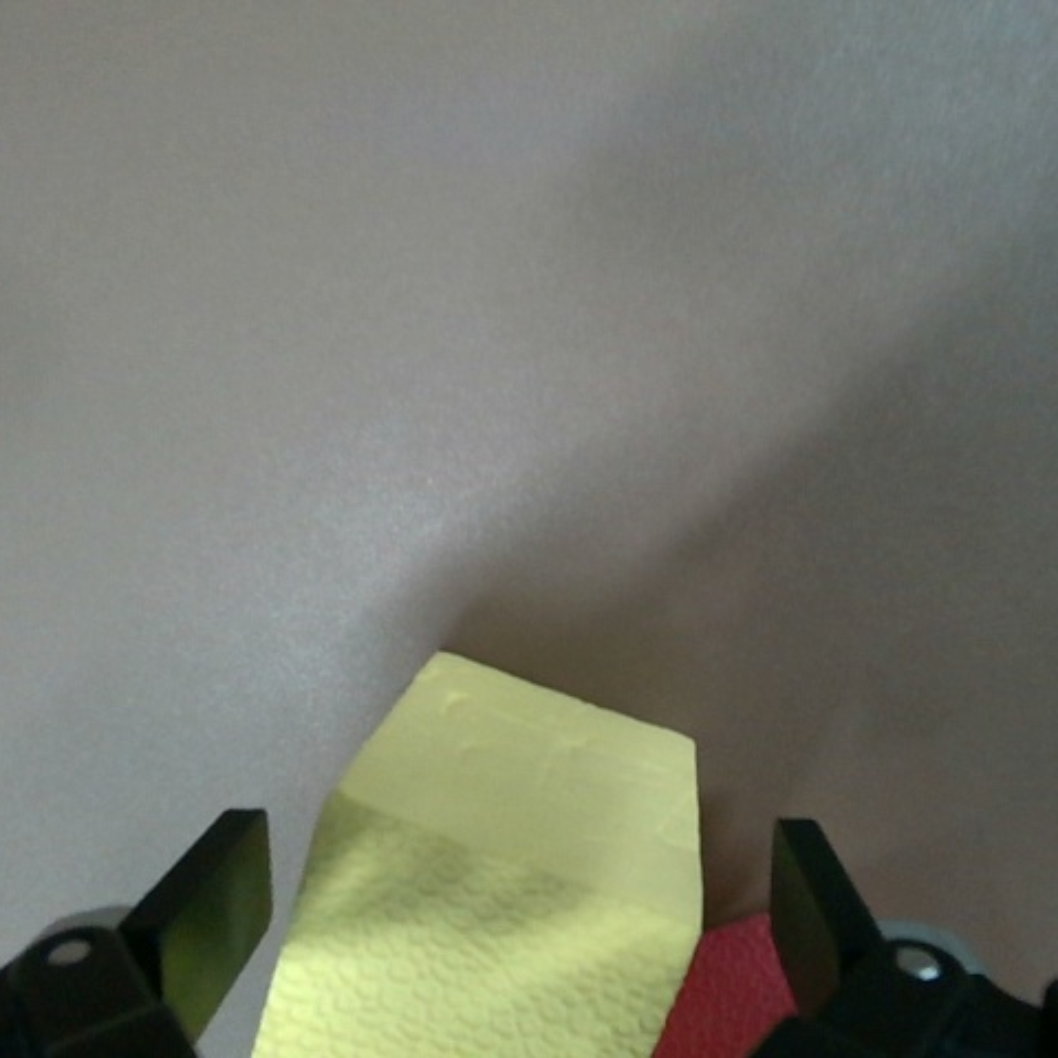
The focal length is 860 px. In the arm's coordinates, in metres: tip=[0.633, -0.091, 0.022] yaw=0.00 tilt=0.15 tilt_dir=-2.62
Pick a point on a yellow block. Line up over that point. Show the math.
Yellow block: at (514, 869)
Where the gripper would land: (522, 861)
Error right in the picture ≈ 0.007 m
Error up in the picture ≈ 0.020 m
Picture right, in the arm's axes = (cos(yaw), sin(yaw)) = (cos(0.00), sin(0.00)) = (1.000, 0.000)
Picture up, in the arm's axes = (-sin(yaw), cos(yaw)) = (0.000, 1.000)
Move = error right × picture right + error up × picture up = 0.007 × (1.000, 0.000) + 0.020 × (0.000, 1.000) = (0.007, 0.020) m
Target = tip + move = (0.633, -0.091) + (0.007, 0.020) = (0.640, -0.071) m
Distance to move = √(0.007² + 0.020²) = 0.021 m
Lined up before the move (within 0.02 m)? 0.021 ≥ 0.02, so no
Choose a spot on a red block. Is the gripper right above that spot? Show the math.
Red block: at (746, 992)
Where the gripper would land: (522, 861)
Error right in the picture ≈ 0.044 m
Error up in the picture ≈ -0.030 m
Picture right, in the arm's axes = (cos(yaw), sin(yaw)) = (cos(0.00), sin(0.00)) = (1.000, 0.000)
Picture up, in the arm's axes = (-sin(yaw), cos(yaw)) = (0.000, 1.000)
Move = error right × picture right + error up × picture up = 0.044 × (1.000, 0.000) + (-0.030) × (0.000, 1.000) = (0.044, -0.030) m
Target = tip + move = (0.633, -0.091) + (0.044, -0.030) = (0.677, -0.121) m
Distance to move = √(0.044² + (-0.030)²) = 0.053 m
Lined up (within 0.02 m)? 0.053 ≥ 0.02, so no
